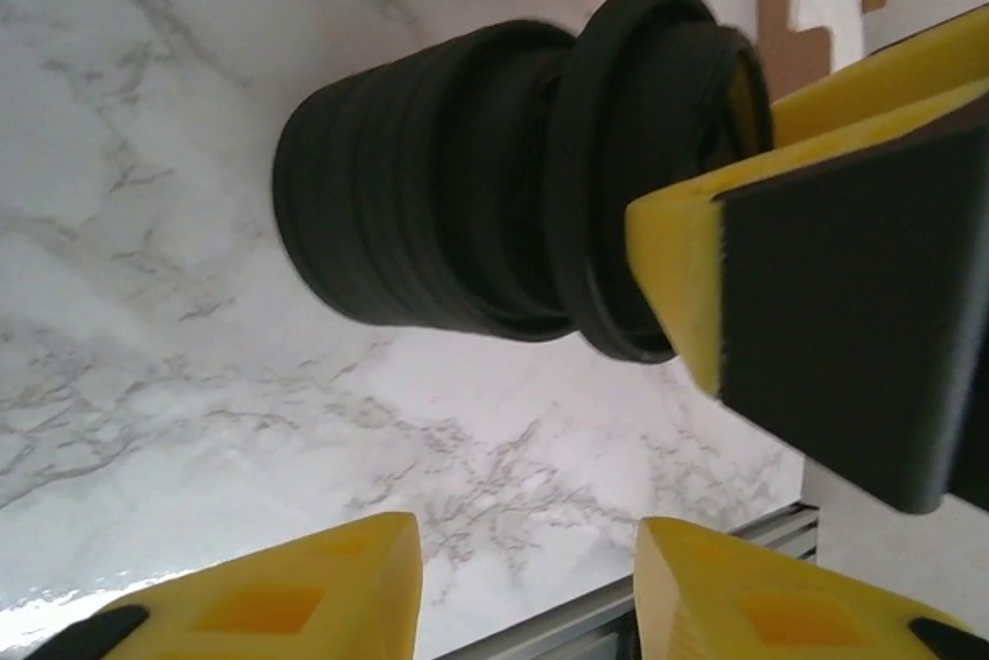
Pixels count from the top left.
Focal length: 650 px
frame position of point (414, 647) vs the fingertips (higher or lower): lower
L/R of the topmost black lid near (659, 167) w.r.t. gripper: right
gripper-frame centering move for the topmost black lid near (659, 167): right: 2.4 centimetres, up: 4.1 centimetres
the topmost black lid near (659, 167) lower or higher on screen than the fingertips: higher
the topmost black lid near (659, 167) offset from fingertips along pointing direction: 5.8 centimetres
